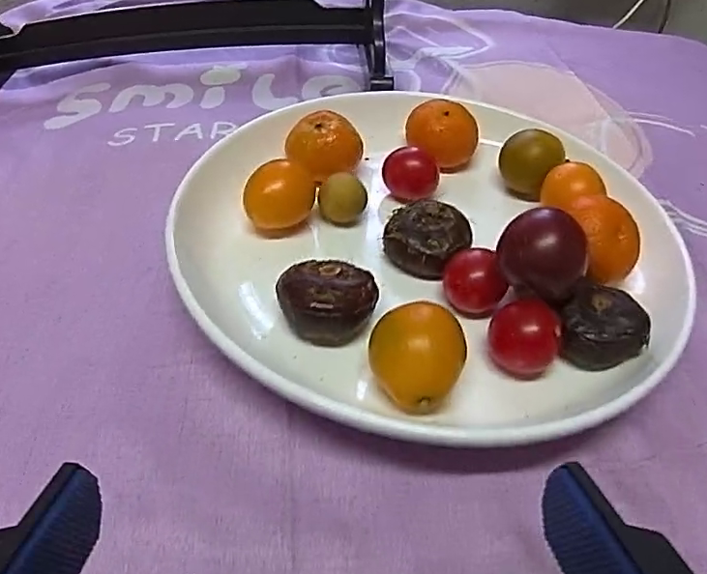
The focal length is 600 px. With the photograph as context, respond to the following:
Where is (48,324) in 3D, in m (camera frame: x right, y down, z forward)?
(-0.145, 0.017, 0.256)

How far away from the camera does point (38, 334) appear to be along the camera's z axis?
9.91 inches

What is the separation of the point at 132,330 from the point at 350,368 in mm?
101

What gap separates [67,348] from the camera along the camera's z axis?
0.25m

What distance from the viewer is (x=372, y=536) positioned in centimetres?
19.7

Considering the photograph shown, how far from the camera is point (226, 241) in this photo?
289mm

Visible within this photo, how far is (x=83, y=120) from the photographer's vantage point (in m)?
0.39

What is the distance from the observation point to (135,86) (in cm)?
42.9

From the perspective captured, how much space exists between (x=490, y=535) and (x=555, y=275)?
10.5cm

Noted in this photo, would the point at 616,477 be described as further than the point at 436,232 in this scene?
No

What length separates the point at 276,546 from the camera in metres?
0.19

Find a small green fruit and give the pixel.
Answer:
(341, 198)

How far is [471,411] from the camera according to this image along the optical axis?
228mm

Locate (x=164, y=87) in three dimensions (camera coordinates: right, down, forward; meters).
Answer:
(-0.144, -0.156, 0.427)

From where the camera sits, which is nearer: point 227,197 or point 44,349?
point 44,349

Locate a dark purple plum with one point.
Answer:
[543,253]

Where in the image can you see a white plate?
(223, 295)

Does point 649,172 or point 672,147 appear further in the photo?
point 672,147

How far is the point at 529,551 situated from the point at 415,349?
0.09 m

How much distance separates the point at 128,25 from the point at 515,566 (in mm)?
461
